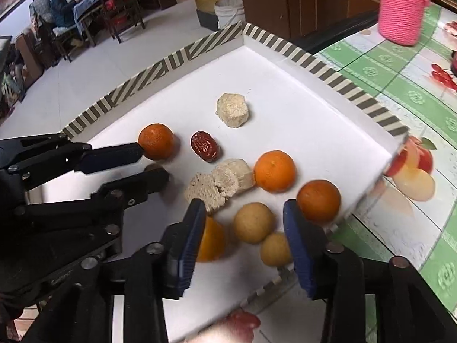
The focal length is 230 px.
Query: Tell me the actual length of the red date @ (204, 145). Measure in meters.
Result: 0.028 m.
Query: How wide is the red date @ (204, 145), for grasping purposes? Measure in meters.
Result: 0.018 m.
